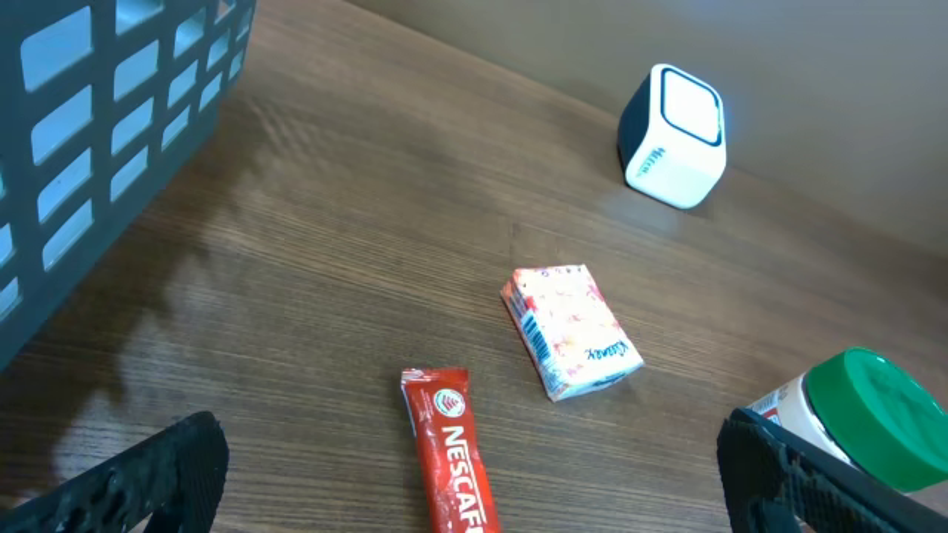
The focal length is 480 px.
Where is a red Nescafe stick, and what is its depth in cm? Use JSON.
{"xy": [451, 473], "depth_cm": 19.6}
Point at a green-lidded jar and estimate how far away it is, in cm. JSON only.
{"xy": [874, 430], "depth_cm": 20.9}
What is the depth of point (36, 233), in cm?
13.5
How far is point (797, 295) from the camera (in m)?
0.463
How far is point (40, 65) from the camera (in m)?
0.108
